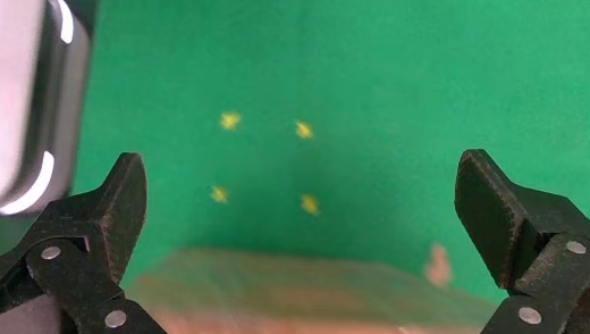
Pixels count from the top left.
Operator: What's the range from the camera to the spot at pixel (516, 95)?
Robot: 41.5 centimeters
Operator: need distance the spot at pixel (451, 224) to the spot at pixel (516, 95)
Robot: 12.0 centimeters
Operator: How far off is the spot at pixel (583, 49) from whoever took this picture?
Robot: 41.9 centimeters
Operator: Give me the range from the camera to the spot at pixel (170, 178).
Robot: 40.8 centimeters
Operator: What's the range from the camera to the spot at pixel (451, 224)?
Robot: 41.1 centimeters
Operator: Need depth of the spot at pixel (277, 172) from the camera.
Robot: 41.0 centimeters
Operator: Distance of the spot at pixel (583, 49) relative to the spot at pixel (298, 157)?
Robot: 25.5 centimeters
